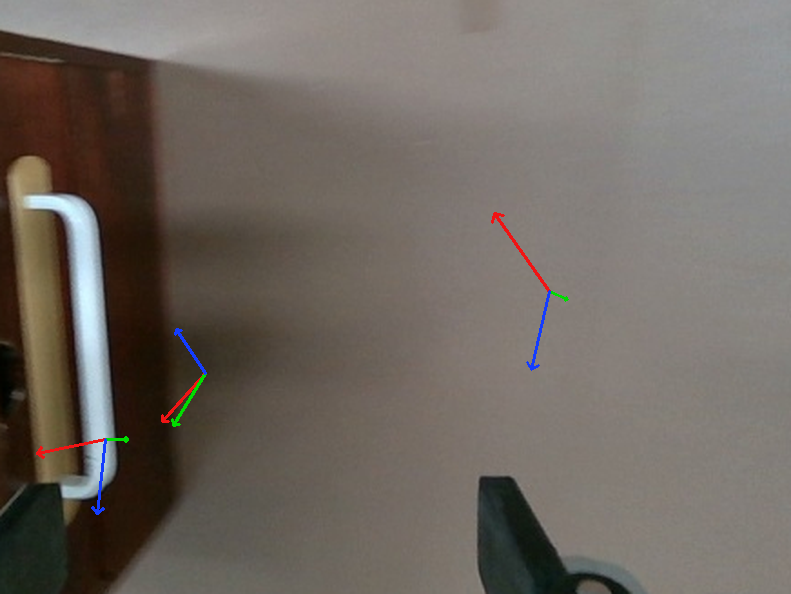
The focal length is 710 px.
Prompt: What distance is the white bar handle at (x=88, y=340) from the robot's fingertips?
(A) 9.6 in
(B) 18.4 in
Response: A

